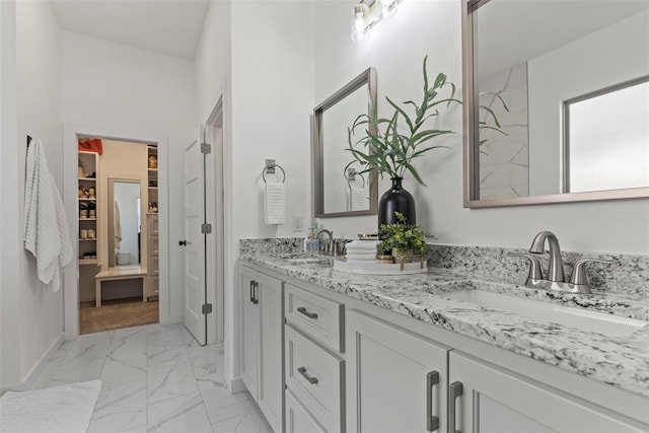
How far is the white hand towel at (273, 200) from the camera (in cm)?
211.3
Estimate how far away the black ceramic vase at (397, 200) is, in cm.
139.2
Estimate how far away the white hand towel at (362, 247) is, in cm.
132.5
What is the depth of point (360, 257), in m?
1.311
